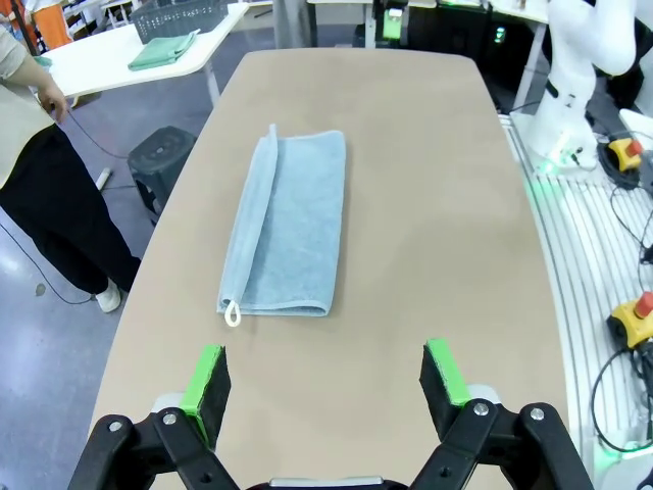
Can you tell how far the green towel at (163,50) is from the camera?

Roughly 88.1 centimetres.

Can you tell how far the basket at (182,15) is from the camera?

Roughly 95.8 centimetres.

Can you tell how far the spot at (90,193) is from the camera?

Roughly 94.3 centimetres.

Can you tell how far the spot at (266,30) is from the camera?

Roughly 297.4 centimetres.

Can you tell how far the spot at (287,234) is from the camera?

Roughly 52.1 centimetres.

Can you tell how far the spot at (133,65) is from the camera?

Roughly 89.9 centimetres.

